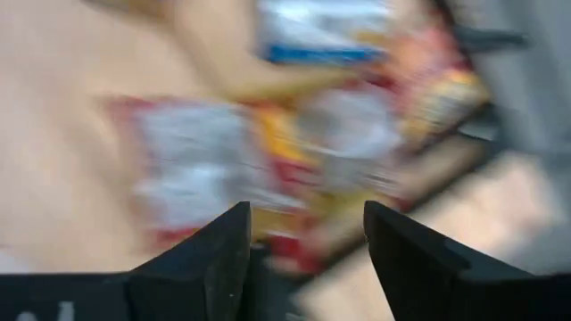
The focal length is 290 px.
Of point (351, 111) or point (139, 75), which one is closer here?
point (139, 75)

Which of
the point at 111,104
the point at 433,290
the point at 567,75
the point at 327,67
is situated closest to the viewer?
the point at 433,290

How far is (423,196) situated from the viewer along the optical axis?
0.344m

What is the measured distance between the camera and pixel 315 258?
1.097 feet

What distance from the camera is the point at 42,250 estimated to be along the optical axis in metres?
0.285

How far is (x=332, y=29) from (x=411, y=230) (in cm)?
25.6

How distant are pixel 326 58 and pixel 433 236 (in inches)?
10.27

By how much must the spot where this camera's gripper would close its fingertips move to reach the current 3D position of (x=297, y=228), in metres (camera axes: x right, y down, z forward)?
(0.006, 0.057, 0.217)

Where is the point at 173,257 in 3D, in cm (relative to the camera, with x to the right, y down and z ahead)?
(-2.4, 2.1, 6.4)

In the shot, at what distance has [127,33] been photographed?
0.908ft

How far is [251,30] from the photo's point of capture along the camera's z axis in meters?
0.295

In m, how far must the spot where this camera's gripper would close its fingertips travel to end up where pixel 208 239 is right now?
0.047

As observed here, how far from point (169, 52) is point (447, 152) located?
1.075ft

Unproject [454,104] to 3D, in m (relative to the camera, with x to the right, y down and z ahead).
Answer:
(0.190, -0.064, 0.319)

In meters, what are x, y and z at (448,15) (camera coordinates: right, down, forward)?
(0.184, -0.163, 0.320)

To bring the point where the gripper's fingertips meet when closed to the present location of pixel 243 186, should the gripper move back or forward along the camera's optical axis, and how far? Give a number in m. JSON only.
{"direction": "forward", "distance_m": 0.202}

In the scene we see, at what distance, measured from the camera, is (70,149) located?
280 millimetres

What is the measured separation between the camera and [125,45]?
278 millimetres

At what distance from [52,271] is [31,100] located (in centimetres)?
16.9

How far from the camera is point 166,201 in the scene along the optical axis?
0.985 ft

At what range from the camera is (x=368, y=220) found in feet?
0.332

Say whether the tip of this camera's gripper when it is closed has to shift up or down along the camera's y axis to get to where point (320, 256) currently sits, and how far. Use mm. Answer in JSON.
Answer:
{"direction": "down", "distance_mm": 91}

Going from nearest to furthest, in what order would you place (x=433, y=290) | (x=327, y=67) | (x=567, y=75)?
1. (x=433, y=290)
2. (x=327, y=67)
3. (x=567, y=75)

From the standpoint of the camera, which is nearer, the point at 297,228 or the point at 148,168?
the point at 148,168

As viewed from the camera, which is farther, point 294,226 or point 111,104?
point 294,226

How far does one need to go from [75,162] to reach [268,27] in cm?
22.9

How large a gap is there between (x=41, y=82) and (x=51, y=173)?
86 mm
